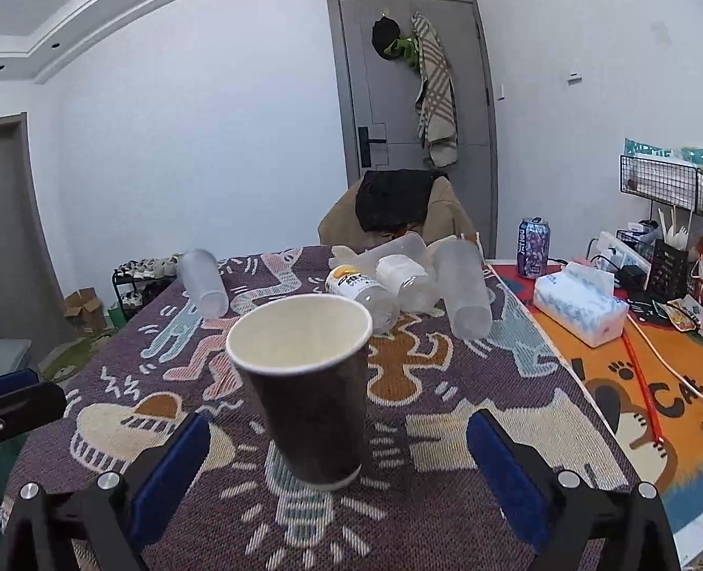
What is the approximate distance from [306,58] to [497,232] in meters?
1.56

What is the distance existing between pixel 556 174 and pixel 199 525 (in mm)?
1534

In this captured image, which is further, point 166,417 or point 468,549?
point 166,417

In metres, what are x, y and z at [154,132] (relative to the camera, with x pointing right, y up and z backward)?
(-1.254, 1.037, -1.670)

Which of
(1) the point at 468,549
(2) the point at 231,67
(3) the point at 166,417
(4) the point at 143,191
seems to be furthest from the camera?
(4) the point at 143,191

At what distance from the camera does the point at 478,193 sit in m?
1.83

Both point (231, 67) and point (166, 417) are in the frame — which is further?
point (231, 67)

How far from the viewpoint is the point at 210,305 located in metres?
0.51

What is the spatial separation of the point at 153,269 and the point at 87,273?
36.05 inches

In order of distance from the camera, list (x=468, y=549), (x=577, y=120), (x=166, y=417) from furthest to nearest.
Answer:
(x=577, y=120)
(x=166, y=417)
(x=468, y=549)

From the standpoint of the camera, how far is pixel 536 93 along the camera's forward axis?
1119 mm

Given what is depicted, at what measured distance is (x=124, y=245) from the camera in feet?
6.43

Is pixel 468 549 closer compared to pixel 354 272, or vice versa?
pixel 468 549

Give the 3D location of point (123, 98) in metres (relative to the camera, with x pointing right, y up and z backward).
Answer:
(-1.518, 1.344, -1.543)

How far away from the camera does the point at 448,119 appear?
153.5 centimetres

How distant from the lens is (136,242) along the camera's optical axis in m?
1.96

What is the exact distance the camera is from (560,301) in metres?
0.41

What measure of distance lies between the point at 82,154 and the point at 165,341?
7.712 feet

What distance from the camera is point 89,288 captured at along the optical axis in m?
2.09

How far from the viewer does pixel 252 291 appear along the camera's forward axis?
61.0 cm

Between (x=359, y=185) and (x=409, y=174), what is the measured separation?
20.6 centimetres

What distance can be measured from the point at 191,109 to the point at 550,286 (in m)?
2.08

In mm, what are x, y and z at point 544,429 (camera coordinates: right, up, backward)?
(184, -129, -245)
